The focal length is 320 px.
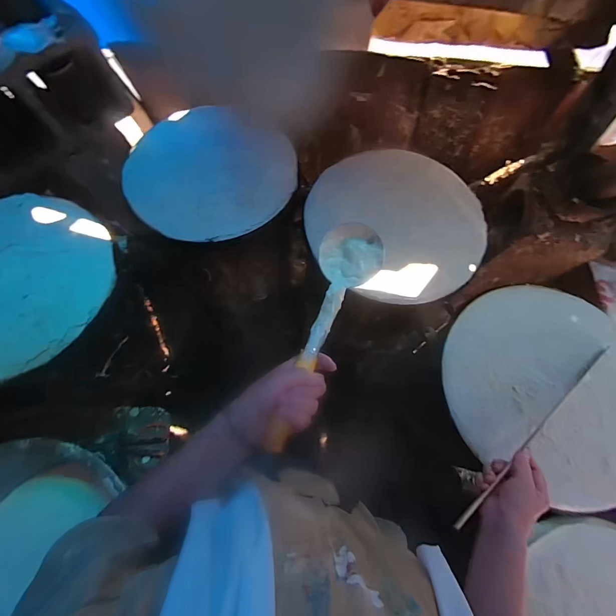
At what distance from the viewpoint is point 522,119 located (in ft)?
2.67

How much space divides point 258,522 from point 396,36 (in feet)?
3.11

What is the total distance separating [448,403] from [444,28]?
782mm

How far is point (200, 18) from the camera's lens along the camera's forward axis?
762mm

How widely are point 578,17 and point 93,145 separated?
1.11m

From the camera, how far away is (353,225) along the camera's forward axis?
0.49 metres

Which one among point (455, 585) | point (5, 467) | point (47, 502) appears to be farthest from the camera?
point (47, 502)

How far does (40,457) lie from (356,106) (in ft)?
4.18

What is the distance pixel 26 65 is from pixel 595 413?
1.24 m

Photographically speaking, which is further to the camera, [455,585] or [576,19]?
[576,19]

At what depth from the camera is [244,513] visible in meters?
0.28

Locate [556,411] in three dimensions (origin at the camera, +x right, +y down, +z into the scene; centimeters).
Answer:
(41.0, 17.1, 52.6)

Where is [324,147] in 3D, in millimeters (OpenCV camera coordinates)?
(51, -500, 993)

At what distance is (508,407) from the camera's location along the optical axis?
535 millimetres

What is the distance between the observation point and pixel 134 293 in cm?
73.0

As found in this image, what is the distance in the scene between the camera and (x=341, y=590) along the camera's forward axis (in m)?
0.24

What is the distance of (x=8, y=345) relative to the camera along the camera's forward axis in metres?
0.55

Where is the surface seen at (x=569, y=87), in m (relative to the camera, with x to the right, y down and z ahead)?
(0.596, -0.501, 0.725)

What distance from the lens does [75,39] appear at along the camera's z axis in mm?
676

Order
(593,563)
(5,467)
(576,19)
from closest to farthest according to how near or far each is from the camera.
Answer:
(593,563), (576,19), (5,467)

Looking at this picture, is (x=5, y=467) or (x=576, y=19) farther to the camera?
(x=5, y=467)

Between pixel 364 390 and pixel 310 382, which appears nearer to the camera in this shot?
pixel 310 382

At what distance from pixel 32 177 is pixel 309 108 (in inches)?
29.18
